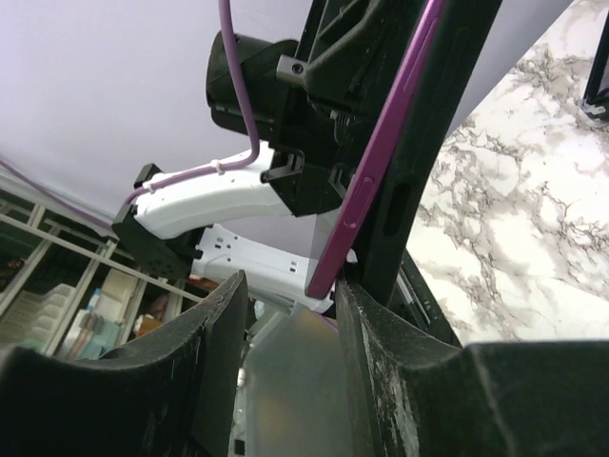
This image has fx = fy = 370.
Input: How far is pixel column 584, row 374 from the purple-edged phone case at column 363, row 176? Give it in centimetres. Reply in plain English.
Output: I'd say 7.7 cm.
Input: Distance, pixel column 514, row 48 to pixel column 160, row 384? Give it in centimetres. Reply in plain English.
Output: ~79.1 cm
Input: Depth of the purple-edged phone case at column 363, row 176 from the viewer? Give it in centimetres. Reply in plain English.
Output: It's about 10.4 cm away.
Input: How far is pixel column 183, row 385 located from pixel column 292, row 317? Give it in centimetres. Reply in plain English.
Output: Estimated: 82.7 cm.
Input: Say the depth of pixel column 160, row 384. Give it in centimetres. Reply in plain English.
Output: 6.2 cm, roughly.
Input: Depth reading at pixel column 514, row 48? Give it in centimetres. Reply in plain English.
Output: It's about 65.4 cm away.
